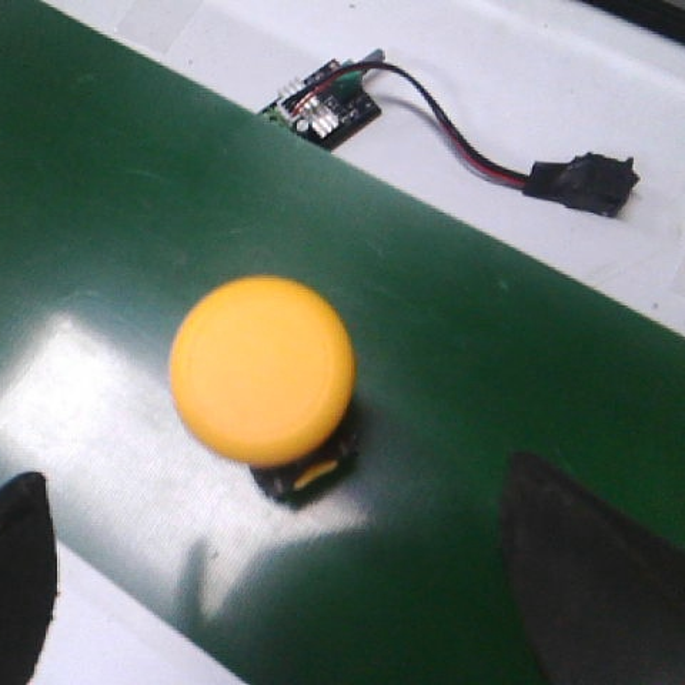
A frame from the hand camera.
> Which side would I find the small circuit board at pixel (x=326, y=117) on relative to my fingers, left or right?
Right.
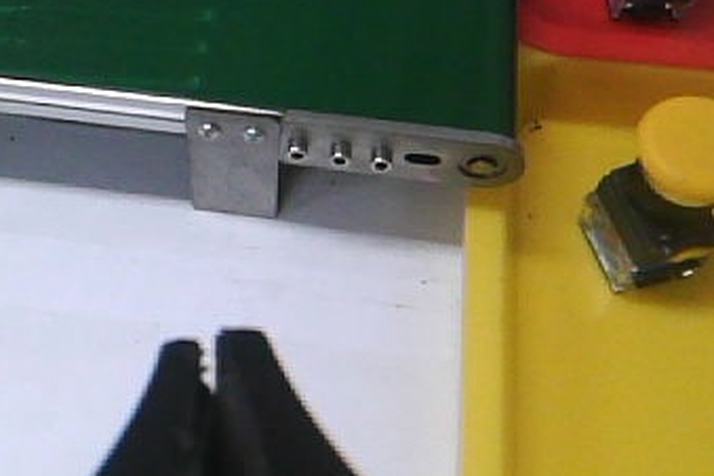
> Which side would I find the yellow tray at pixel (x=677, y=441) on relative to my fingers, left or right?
Right.
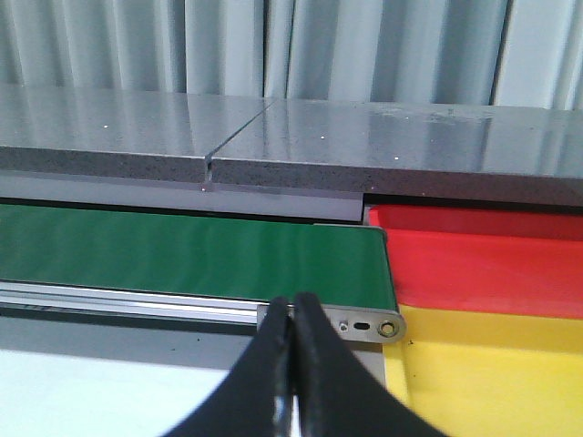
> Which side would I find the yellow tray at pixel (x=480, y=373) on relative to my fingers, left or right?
Right.
